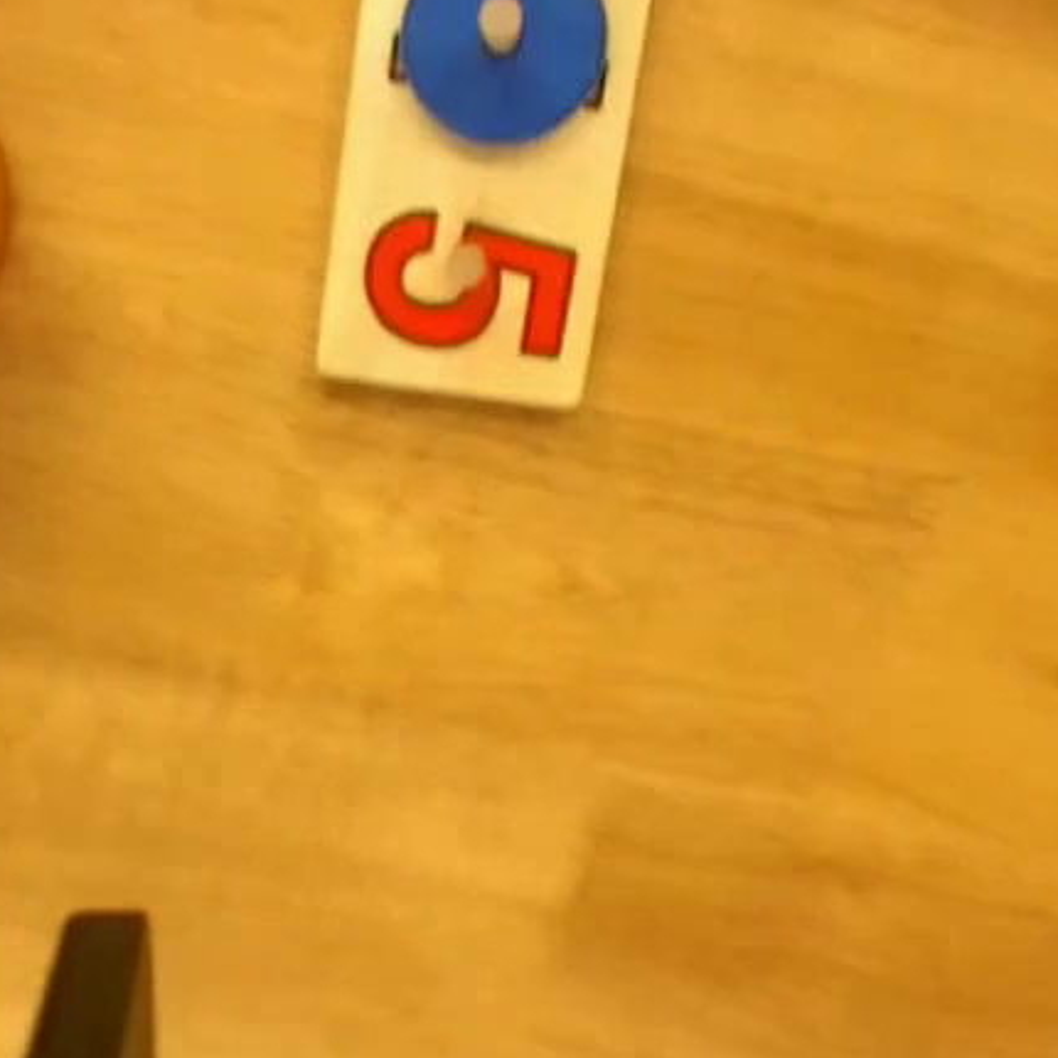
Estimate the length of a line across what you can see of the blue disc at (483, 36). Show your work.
True size ≈ 3.9 cm
Endpoints: (397, 36), (606, 36)
Size in pixels = 606 − 397 = 209 px
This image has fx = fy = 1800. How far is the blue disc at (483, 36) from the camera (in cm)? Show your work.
Distance from the camera = focal length × true size / size in pixels = 1800 × 3.9 / 209 = 33.6 cm
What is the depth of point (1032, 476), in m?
0.37
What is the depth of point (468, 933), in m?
0.41
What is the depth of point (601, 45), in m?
0.34
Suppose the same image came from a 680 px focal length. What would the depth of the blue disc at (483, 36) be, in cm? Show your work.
Distance from the camera = focal length × true size / size in pixels = 680 × 3.9 / 209 = 12.7 cm
